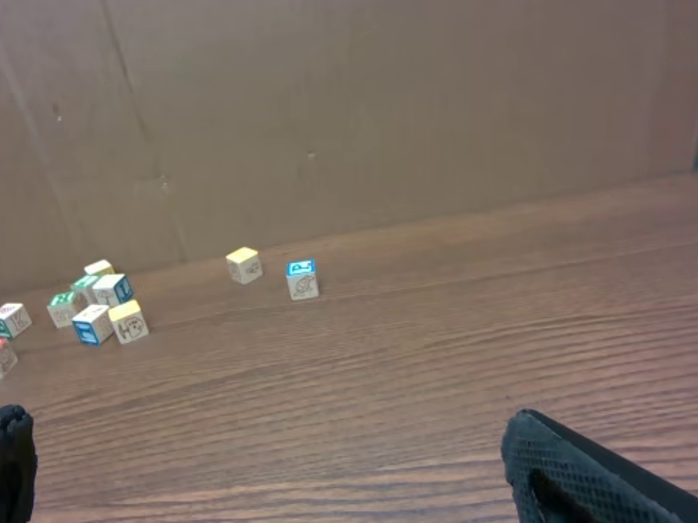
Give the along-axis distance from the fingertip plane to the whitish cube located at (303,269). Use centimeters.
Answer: Along the gripper's pointing direction, the whitish cube located at (303,269) lies ahead of the fingertips by 37.2 cm.
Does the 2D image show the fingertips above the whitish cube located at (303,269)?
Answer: No.
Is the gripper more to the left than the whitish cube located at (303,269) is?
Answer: Yes.
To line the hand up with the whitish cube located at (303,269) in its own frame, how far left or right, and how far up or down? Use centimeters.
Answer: The sideways and vertical offset from the gripper's axis to the whitish cube located at (303,269) is 2.0 cm to the right and 14.3 cm down.
